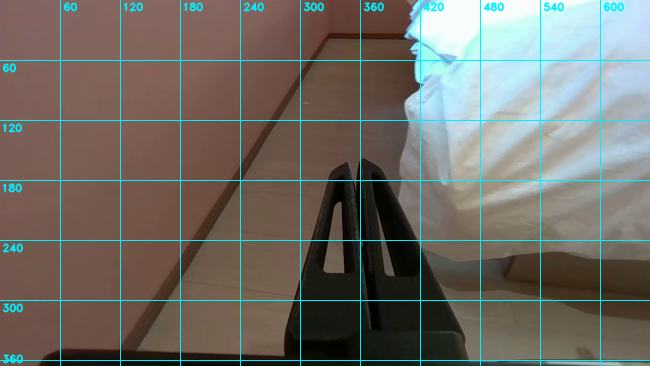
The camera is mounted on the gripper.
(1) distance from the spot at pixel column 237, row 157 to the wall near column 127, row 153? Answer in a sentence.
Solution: The actual distance between the spot at pixel column 237, row 157 and the wall near column 127, row 153 is close to 53.5cm.
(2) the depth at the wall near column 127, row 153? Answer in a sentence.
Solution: The range from the camera to the wall near column 127, row 153 is 69.6cm.
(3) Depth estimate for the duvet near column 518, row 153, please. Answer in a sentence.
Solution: Relative to the camera, the duvet near column 518, row 153 sits at a depth of 50.7cm.
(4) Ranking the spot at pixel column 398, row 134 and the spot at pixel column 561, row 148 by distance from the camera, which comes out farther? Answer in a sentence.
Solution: Between the spot at pixel column 561, row 148 and the spot at pixel column 398, row 134, the one that lies farther from the camera is the spot at pixel column 398, row 134.
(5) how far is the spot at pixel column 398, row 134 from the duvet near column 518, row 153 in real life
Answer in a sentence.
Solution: Measured in 3D, the distance from the duvet near column 518, row 153 to the spot at pixel column 398, row 134 is 100.0cm.
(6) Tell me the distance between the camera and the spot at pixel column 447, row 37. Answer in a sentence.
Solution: The spot at pixel column 447, row 37 lies at roughly 61.5cm from the camera.
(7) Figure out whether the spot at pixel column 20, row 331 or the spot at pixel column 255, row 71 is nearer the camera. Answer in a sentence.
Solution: Between the spot at pixel column 255, row 71 and the spot at pixel column 20, row 331, the lens is nearest to the spot at pixel column 20, row 331.
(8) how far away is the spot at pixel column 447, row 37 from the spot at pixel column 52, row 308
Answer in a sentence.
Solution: The straight-line distance between the spot at pixel column 52, row 308 and the spot at pixel column 447, row 37 is 84.8cm.
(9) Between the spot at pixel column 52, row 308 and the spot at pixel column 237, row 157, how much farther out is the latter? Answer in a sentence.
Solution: Along the optical axis, the spot at pixel column 237, row 157 lies beyond the spot at pixel column 52, row 308 by 67.2cm.
